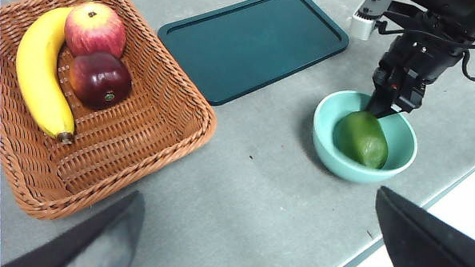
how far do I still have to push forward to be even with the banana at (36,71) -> 11.3 in
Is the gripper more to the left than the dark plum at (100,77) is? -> no
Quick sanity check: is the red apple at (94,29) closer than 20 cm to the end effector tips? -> no
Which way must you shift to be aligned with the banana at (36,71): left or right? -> left
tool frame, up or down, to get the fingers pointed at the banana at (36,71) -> down
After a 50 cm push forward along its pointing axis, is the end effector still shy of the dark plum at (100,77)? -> no
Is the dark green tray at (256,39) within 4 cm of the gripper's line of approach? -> yes
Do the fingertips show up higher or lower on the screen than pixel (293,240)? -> higher
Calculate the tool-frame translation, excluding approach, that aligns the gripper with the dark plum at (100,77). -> 7.0 in left / 1.3 in down
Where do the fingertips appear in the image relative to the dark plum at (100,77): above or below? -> below
